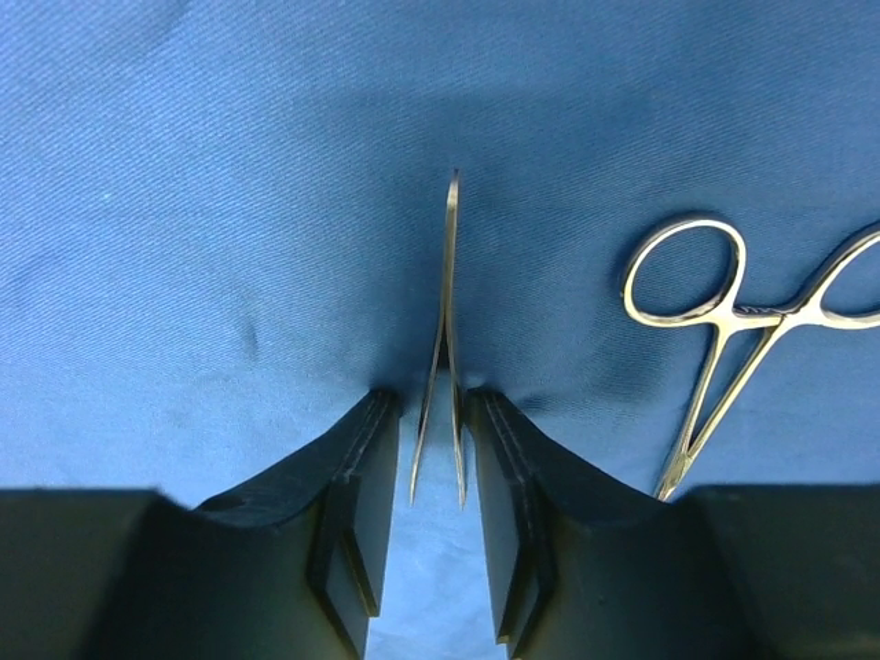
- The cloth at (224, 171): left or right of the hand?
- Left
- How far is the thin steel scissor-like instrument at (729, 316) from the end effector fingertips?
- 7.7 centimetres
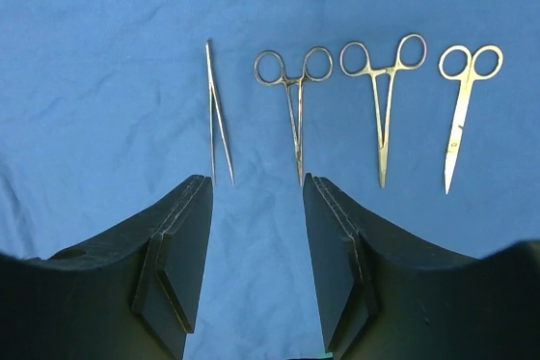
- The cloth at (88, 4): left or right of the hand?
- Left
- How far is the thin steel scissor-like instrument at (366, 71) from the end effector fingertips?
- 19.9 centimetres
